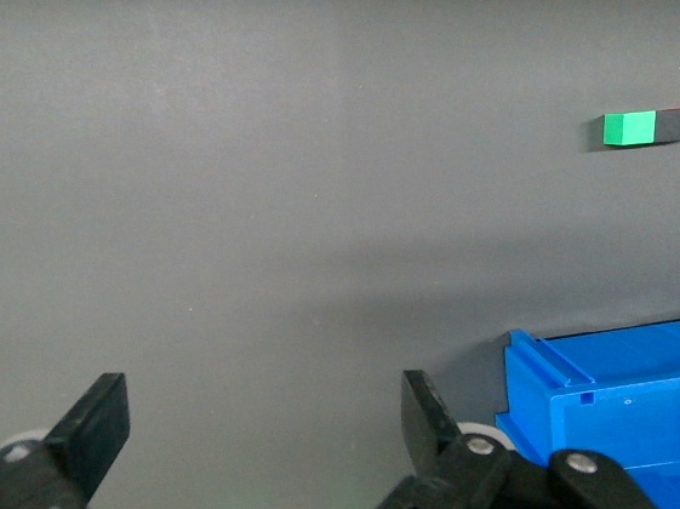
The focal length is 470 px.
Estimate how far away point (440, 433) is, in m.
0.114
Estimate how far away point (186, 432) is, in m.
0.623
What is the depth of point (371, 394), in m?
0.614
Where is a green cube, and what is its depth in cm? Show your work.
Pixel: (633, 129)
Edges: (628, 112), (631, 145)
Span in the image = √((631 - 628)² + (145 - 112)²) = 33 px
Real span ≈ 3.6 cm
Distance from the camera = focal length × real span / span in the image = 470 × 3.6 / 33 = 51.3 cm
